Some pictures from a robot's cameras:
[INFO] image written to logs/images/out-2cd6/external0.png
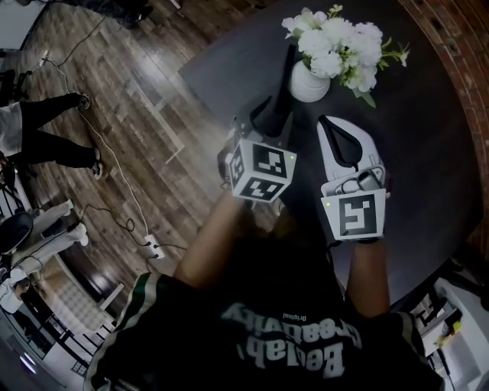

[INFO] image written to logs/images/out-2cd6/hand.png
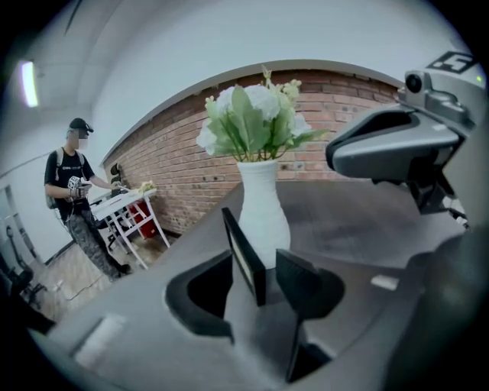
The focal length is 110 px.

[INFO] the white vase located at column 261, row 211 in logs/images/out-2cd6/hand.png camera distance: 16.8 cm
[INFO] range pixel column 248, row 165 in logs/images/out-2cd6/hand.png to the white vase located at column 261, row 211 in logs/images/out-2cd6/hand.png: 6.9 cm
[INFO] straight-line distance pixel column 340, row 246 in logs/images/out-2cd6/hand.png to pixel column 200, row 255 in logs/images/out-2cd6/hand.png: 34.3 cm
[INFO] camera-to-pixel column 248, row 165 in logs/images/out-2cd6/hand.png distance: 14.5 cm
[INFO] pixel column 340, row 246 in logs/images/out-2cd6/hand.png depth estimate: 21.8 cm
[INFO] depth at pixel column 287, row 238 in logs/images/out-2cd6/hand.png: 18.6 cm
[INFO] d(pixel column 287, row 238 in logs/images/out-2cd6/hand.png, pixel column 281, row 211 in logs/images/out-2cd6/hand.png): 5.2 cm
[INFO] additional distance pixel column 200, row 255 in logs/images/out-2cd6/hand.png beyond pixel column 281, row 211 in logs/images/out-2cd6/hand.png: 7.4 cm
